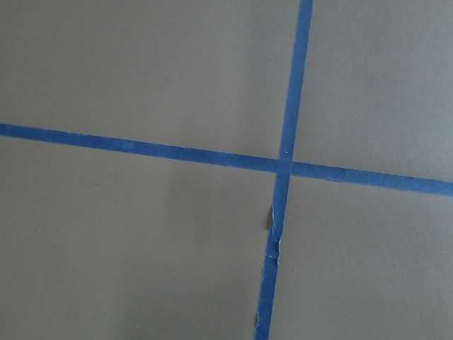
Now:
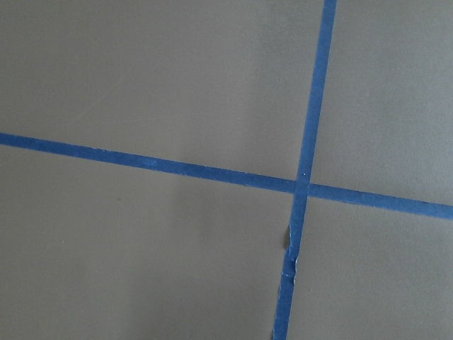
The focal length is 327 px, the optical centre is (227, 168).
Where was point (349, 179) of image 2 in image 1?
[332, 156]
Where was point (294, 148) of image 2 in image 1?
[276, 126]
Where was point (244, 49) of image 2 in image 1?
[222, 25]
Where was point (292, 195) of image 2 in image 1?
[274, 174]
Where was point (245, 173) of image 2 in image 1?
[226, 154]
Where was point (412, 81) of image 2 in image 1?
[396, 53]
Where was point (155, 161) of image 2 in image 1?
[132, 143]
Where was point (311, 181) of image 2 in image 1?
[294, 160]
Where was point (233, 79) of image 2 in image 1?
[211, 56]
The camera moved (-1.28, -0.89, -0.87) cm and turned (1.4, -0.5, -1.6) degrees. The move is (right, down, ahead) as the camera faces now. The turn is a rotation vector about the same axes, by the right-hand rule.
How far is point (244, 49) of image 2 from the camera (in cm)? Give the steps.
Match in image 1: (222, 25)
Lens distortion: small
With the camera's turn undone = (222, 25) rotated by (-1.4, 0.5, 1.6) degrees = (229, 34)
Disparity in x = 229 - 244 = -15 px
Pixels from centre = 229 - 227 = 2 px
Depth = (focal length * move right - pixels from centre * move ahead) / disparity = (327 * (-1.28) - 2 * (-0.87)) / (-15) = (-418.56 - (-1.74)) / (-15) = -416.82 / (-15) = 27.8 cm
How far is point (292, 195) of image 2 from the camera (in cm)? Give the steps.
Match in image 1: (274, 174)
Lens distortion: small
With the camera's turn undone = (274, 174) rotated by (-1.4, 0.5, 1.6) degrees = (277, 183)
Disparity in x = 277 - 292 = -15 px
Pixels from centre = 277 - 227 = 50 px
Depth = (focal length * move right - pixels from centre * move ahead) / disparity = (327 * (-1.28) - 50 * (-0.87)) / (-15) = (-418.56 - (-43.5)) / (-15) = -375.06 / (-15) = 25.0 cm
